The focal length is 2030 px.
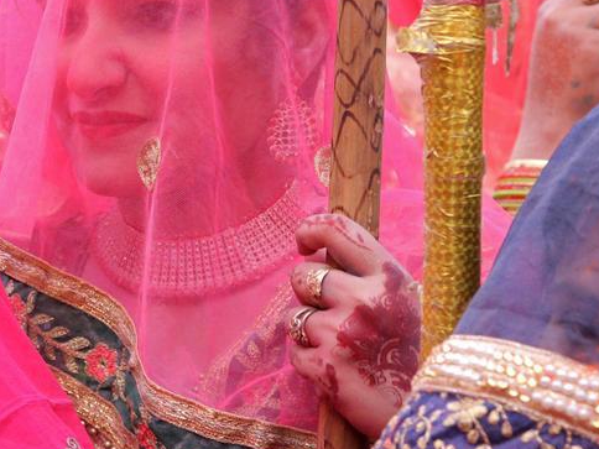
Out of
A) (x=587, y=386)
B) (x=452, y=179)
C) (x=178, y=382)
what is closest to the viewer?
(x=587, y=386)

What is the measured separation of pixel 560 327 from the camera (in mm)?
1531

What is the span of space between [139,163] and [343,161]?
494mm

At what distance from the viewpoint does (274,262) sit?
2.51 meters

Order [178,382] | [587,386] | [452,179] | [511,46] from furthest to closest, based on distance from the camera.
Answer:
[511,46], [178,382], [452,179], [587,386]

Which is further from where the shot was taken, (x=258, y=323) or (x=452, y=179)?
(x=258, y=323)

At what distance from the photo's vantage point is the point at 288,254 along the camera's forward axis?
252 cm

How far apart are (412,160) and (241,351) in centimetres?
47

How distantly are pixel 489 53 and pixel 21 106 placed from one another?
3.96ft

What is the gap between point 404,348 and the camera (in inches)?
86.9

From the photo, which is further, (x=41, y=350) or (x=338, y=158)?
(x=41, y=350)

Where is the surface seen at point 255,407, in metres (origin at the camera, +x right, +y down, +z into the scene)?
(-0.05, 0.22, 2.42)

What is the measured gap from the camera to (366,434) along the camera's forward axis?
2219 mm

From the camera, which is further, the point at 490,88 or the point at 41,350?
the point at 490,88

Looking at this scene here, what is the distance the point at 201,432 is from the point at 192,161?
35 cm

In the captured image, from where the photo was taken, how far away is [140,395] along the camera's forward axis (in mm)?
2456

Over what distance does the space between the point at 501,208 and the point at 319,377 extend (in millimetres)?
913

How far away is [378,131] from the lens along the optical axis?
6.99ft

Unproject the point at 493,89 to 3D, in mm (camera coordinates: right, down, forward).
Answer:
(376, -262, 3960)

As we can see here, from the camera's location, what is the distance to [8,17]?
2813mm

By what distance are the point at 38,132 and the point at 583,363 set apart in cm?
125

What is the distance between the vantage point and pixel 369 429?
7.18 ft

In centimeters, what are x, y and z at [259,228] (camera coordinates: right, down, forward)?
(-5, 0, 254)
